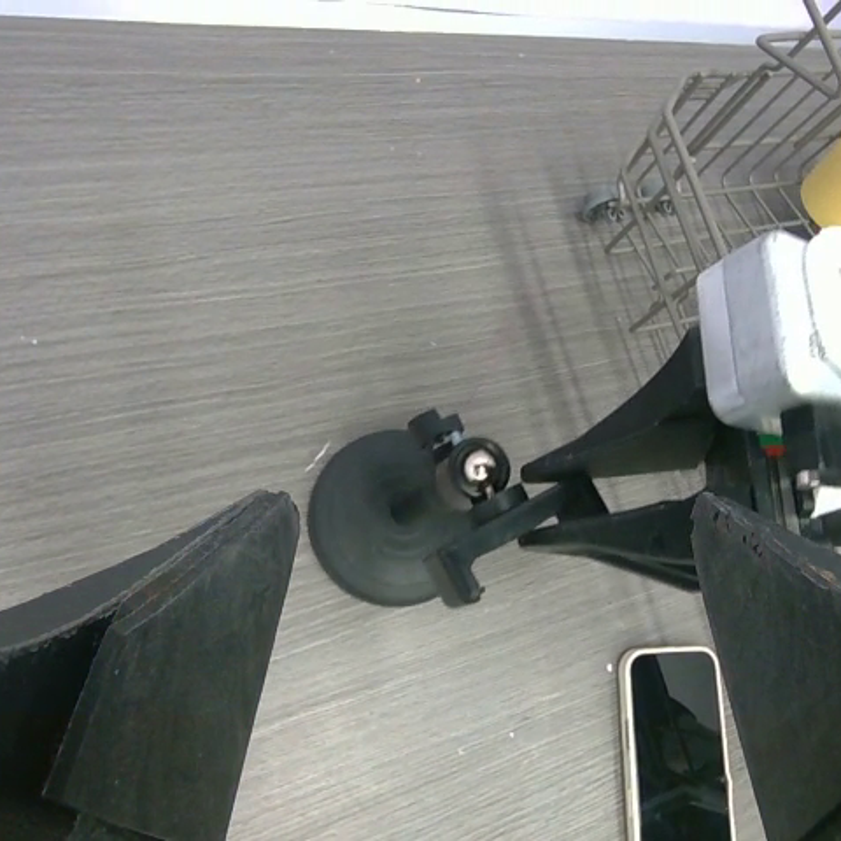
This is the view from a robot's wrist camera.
Prompt: To get my fingers lined up with the phone seen at (671, 699), which way and how far do I move sideways, in meters?
Response: right by 0.115 m

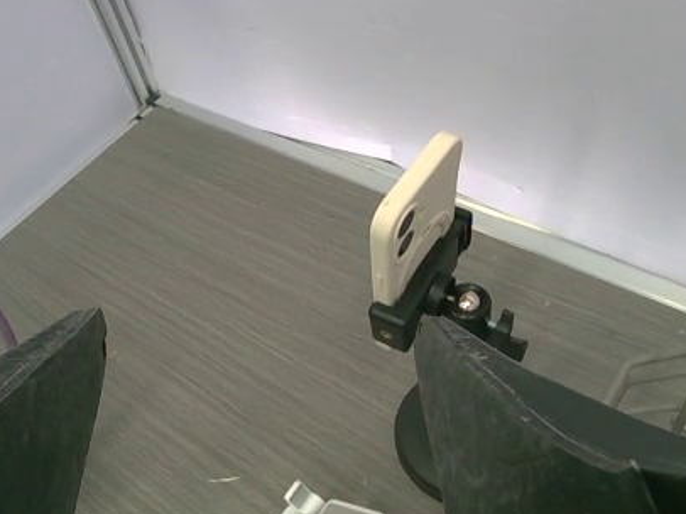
Prompt: To get my fingers lined up with the black round-based pole stand seen at (411, 433), which way and how far do I move sideways, in meters?
Response: right by 0.111 m

